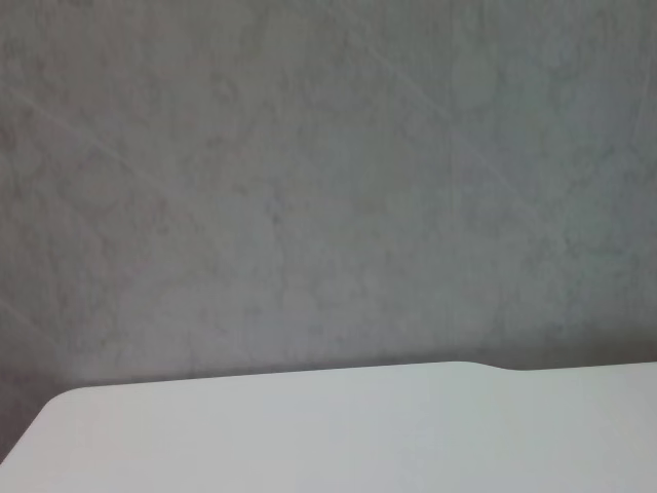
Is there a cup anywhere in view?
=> No
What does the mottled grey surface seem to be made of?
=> Possibly stone or concrete
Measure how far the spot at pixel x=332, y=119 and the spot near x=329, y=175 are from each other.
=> approx. 4.8 cm
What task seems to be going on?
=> No task is clear, as no object is being handled in view.
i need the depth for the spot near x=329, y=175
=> approx. 54.7 cm
